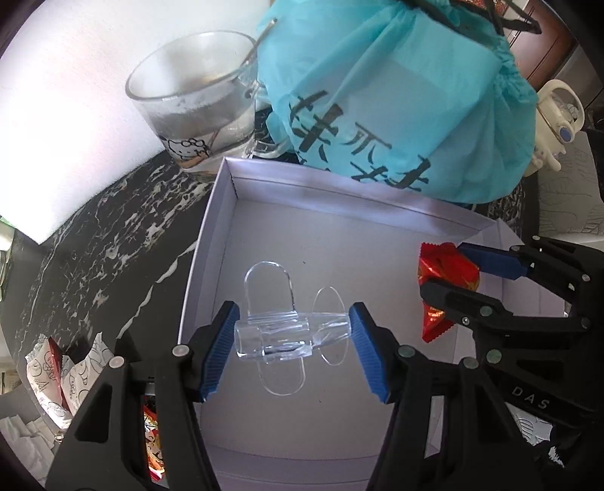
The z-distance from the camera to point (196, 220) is 7.2 in.
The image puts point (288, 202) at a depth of 7.0 in.
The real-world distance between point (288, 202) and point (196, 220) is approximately 3.1 in.
